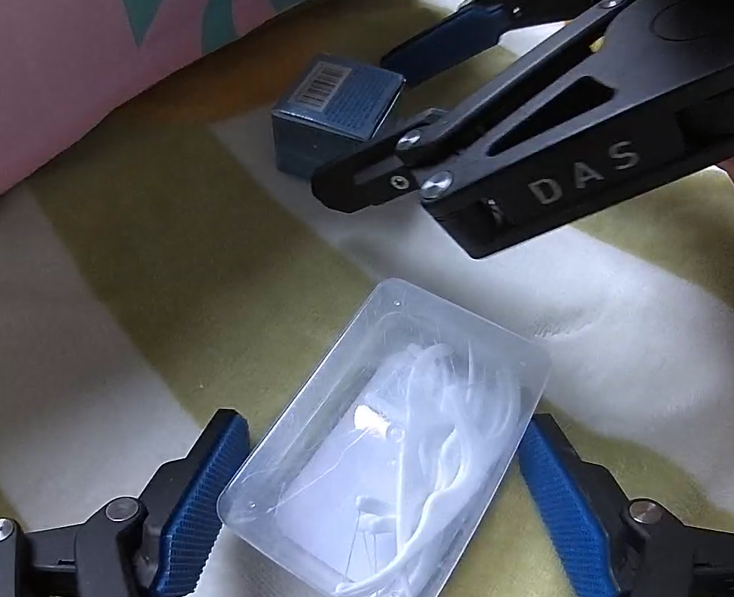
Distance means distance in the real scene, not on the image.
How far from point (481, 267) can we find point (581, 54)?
0.080 meters

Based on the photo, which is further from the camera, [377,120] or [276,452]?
[377,120]

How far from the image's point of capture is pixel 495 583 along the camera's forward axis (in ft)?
0.314

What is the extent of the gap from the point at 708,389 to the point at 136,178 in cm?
21.2

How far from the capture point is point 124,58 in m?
0.138

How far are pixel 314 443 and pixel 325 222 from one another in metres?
0.074

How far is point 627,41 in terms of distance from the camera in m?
0.072

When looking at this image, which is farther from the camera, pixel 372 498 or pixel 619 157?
pixel 372 498

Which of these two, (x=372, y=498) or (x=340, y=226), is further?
(x=340, y=226)

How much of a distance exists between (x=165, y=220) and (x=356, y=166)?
70 mm

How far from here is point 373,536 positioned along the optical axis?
0.102m

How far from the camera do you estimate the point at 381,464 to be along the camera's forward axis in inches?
4.49

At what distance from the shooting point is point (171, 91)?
0.561 feet

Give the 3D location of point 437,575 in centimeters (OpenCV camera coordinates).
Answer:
(1.6, 6.6, 9.5)

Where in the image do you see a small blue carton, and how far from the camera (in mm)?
[337, 118], 146 mm

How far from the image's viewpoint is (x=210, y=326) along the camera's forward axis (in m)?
0.137

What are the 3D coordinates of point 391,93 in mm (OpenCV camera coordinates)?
(8, -72, 152)

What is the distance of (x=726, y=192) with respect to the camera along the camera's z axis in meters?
0.154

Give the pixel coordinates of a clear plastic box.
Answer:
(386, 457)
